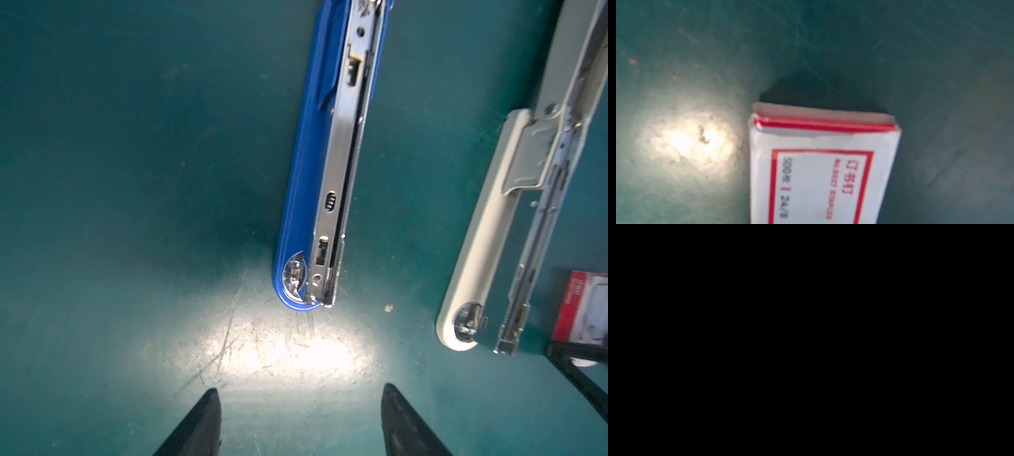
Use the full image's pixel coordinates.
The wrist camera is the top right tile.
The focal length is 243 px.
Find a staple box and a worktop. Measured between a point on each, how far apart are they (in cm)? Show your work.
Staple box: at (818, 206), depth: about 7.1 cm
Worktop: at (995, 71), depth: about 6.3 cm
Gap across the image: about 5.8 cm
Depth gap = 7.1 - 6.3 = 0.8 cm
Total distance = sqrt(gap across the image^2 + depth gap^2) = sqrt(5.8^2 + 0.8^2) = 5.9 cm
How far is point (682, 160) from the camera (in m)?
0.076
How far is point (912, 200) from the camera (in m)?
0.081
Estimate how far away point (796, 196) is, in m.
0.070
